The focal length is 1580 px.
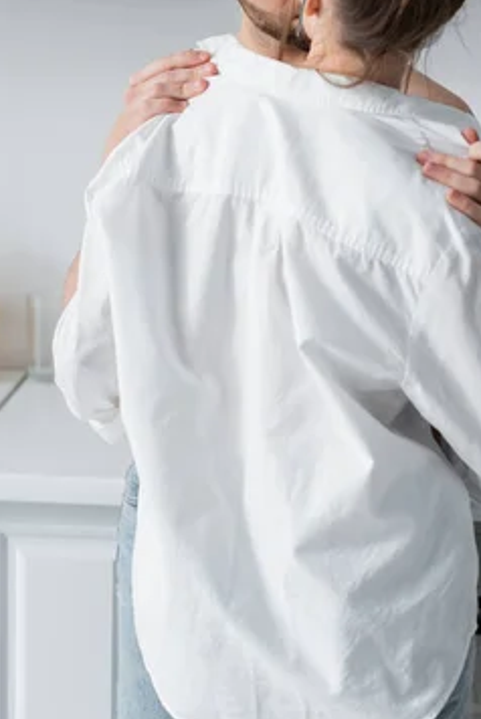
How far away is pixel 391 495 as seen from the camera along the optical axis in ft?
4.71

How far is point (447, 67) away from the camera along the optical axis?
8.10 ft

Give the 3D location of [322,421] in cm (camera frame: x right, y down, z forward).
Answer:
(7, 5, 141)

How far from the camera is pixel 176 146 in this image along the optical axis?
4.53 feet

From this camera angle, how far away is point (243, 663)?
151 centimetres

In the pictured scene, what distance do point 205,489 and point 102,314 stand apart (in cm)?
19

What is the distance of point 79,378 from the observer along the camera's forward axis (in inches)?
61.4

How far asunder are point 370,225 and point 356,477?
0.75 feet

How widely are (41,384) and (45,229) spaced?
27 cm

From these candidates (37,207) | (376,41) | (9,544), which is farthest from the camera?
(37,207)

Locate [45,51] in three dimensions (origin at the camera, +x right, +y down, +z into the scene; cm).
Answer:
(-31, -50, 253)

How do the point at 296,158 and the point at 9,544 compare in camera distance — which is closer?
the point at 296,158

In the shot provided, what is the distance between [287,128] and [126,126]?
0.35m

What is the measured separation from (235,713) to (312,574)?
181mm

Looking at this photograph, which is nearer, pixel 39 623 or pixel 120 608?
pixel 120 608

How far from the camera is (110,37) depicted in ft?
8.24

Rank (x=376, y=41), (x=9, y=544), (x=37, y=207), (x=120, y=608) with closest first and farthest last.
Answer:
(x=376, y=41) → (x=120, y=608) → (x=9, y=544) → (x=37, y=207)

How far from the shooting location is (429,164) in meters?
1.38

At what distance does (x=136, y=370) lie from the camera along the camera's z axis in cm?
141

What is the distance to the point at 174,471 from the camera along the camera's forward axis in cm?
145

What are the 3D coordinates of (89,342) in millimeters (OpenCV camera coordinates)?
(-144, -17, 1517)

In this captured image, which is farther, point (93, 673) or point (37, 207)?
point (37, 207)

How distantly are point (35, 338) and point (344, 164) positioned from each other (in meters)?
1.28
